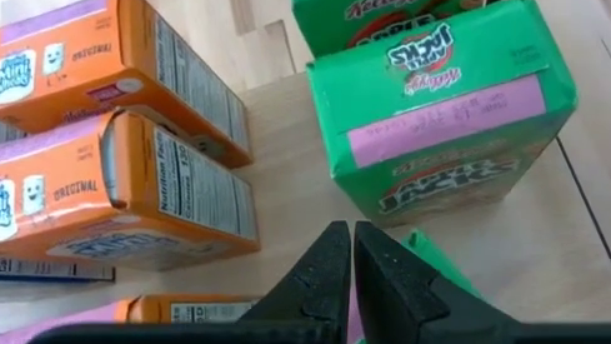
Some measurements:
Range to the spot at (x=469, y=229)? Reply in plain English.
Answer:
Along the camera's viewing axis, the spot at (x=469, y=229) is 0.216 m out.
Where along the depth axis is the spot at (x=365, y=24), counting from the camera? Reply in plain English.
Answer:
The spot at (x=365, y=24) appears at a camera distance of 0.160 m.
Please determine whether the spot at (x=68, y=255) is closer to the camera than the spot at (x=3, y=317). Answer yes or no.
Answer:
yes
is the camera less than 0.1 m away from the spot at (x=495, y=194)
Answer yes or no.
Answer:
no
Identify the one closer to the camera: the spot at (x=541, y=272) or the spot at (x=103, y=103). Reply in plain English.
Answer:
Comparing how far the spot at (x=541, y=272) and the spot at (x=103, y=103) are from the camera, the nearer is the spot at (x=103, y=103).
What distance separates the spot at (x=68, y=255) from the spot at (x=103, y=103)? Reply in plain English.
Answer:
The real-world distance between the spot at (x=68, y=255) and the spot at (x=103, y=103) is approximately 0.071 m.
